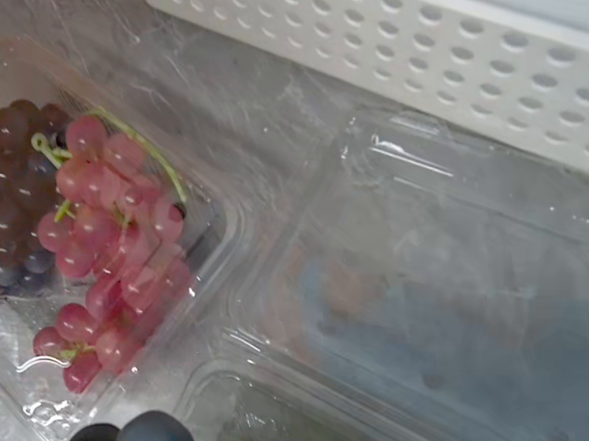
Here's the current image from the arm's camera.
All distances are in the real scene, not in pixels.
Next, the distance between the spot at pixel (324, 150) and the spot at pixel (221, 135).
0.056 meters
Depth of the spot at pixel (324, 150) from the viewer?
0.300 meters
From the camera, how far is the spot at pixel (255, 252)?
0.284 meters
